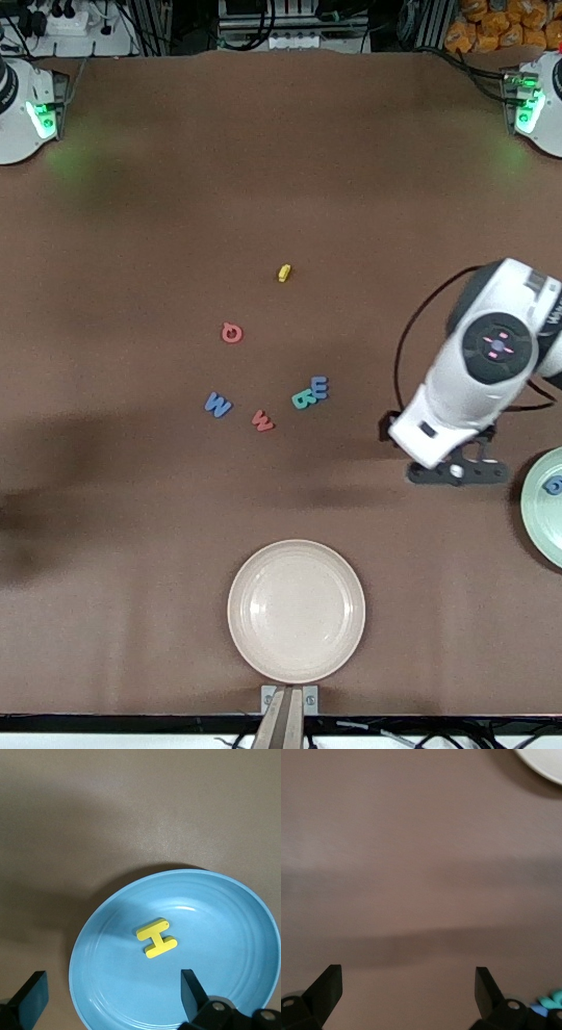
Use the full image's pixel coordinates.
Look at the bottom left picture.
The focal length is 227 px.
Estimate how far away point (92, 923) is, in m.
0.188
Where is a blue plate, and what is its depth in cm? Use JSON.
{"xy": [222, 925], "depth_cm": 21.9}
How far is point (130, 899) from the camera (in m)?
0.196
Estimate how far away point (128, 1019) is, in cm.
23.1
